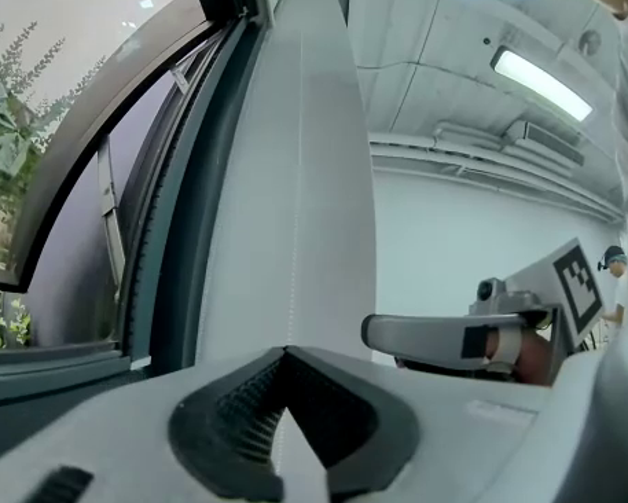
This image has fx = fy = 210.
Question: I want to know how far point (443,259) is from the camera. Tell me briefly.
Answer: Roughly 1.81 meters.

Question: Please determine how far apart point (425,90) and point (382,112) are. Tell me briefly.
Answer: roughly 0.41 meters

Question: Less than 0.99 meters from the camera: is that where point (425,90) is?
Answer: No.

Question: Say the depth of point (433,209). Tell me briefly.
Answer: Approximately 1.91 meters.

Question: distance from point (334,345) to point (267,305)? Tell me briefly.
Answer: Looks like 0.10 meters.

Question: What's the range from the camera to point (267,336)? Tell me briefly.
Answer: Roughly 0.24 meters from the viewpoint.

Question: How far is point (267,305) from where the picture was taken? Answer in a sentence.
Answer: It's roughly 0.25 meters from the lens.

